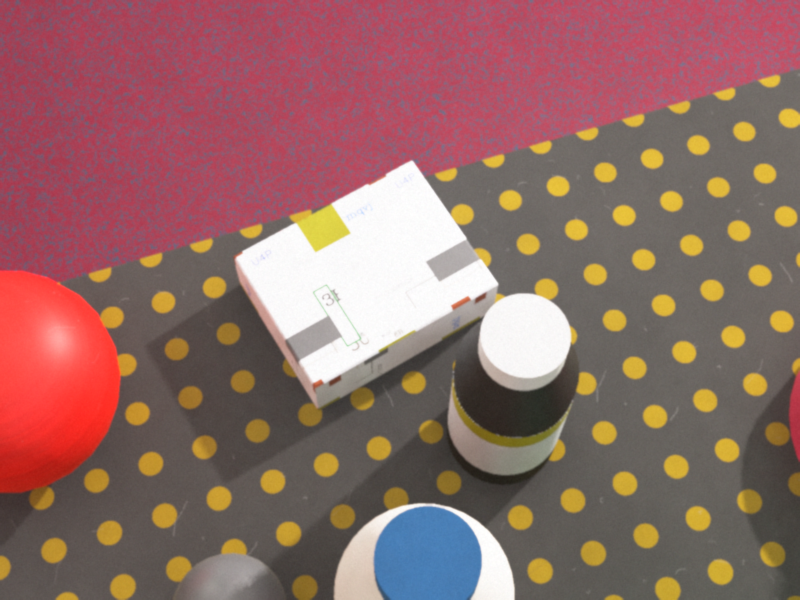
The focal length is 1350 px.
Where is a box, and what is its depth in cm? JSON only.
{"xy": [365, 284], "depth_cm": 54.1}
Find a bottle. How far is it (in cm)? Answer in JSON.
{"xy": [512, 390], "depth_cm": 45.7}
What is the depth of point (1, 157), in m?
1.38
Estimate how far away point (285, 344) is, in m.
0.54
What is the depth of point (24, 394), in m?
0.48
